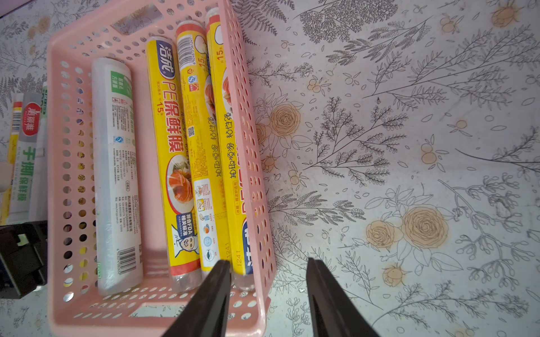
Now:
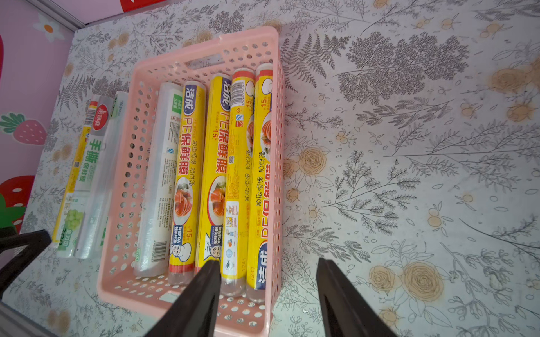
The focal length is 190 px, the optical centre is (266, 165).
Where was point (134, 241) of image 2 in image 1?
[93, 256]
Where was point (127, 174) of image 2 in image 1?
[66, 177]
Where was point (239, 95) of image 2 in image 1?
[188, 53]
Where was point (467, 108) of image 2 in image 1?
[447, 23]
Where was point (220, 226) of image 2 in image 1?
[189, 213]
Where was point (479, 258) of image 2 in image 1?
[482, 187]
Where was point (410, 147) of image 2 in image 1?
[391, 81]
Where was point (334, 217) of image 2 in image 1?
[319, 178]
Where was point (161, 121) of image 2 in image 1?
[100, 106]
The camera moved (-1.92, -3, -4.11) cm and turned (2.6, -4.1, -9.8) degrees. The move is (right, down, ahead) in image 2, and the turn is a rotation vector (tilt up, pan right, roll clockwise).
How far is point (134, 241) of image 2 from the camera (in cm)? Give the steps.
In image 1: (93, 256)
Lens distortion: small, but non-square pixels can throw off triangulation
Estimated depth ≈ 31.2 cm
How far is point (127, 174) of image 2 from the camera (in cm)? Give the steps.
In image 1: (66, 177)
Lens distortion: small
Corrected for the turn = (66, 177) rotated by (-2.6, 4.1, 9.8) degrees = (93, 154)
Shift in x = 93 − 127 = -34 px
Pixels from centre = 93 − 266 = -173 px
Depth = (focal length × move right − pixels from centre × move ahead) ÷ shift = (190 × (-1.92) − (-173) × (-4.11)) ÷ (-34) = (-364.8 − 711.03) ÷ (-34) = -1075.83 ÷ (-34) = 31.6 cm
